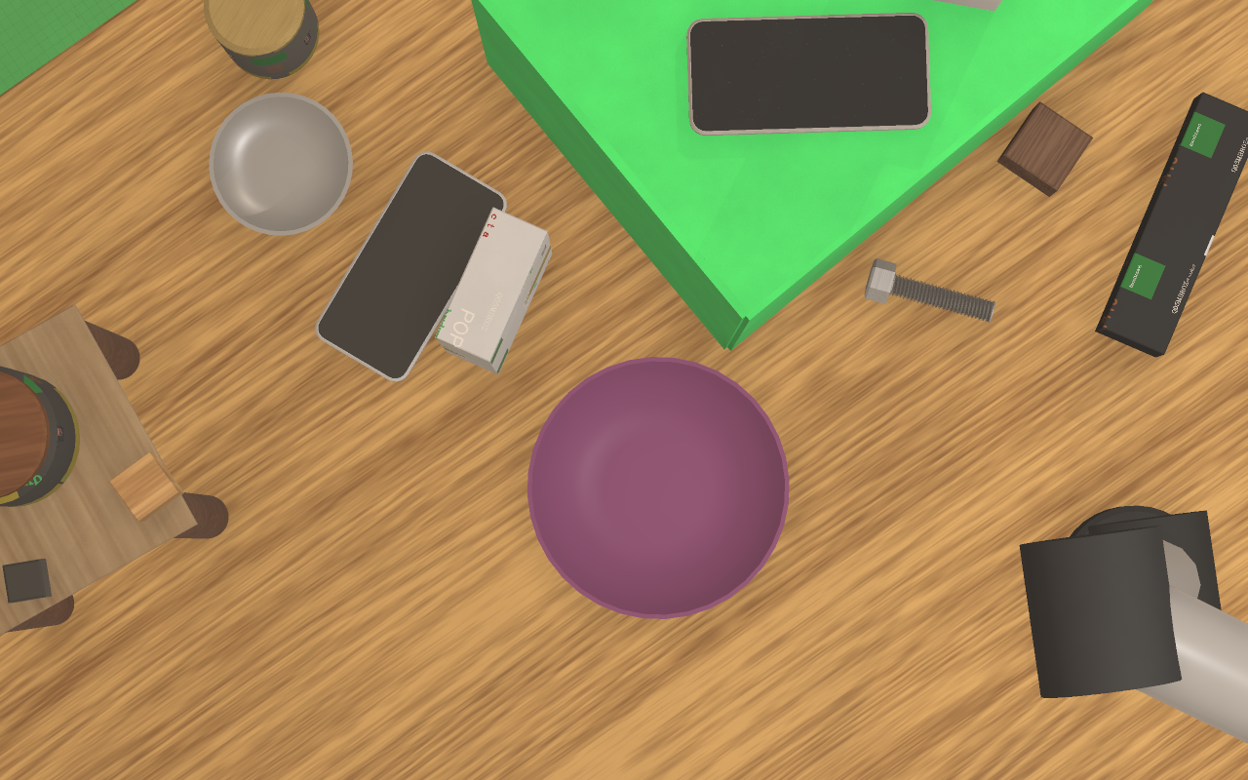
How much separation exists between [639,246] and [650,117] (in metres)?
0.32

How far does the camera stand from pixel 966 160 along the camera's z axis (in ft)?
7.59

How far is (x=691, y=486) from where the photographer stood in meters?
2.30

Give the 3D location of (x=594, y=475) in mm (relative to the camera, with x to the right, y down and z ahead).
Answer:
(-20, 59, 2299)

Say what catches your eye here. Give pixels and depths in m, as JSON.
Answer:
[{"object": "bowl", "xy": [281, 164], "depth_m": 2.308}]

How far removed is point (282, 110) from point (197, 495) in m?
0.29

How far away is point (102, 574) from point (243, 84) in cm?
41.0

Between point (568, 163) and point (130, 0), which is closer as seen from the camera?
point (568, 163)

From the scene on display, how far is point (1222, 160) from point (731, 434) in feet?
1.25

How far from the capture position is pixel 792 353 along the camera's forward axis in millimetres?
2308

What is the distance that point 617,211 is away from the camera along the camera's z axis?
2.25 m

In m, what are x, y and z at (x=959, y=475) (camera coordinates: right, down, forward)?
(0.231, 0.059, 2.304)

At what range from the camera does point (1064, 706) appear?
2.30 meters

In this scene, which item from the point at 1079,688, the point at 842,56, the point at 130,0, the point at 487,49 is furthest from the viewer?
the point at 130,0

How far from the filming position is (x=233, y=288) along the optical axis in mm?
2308

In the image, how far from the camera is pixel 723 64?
6.529 feet

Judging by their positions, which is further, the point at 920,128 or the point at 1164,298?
the point at 1164,298

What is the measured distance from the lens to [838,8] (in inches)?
78.74
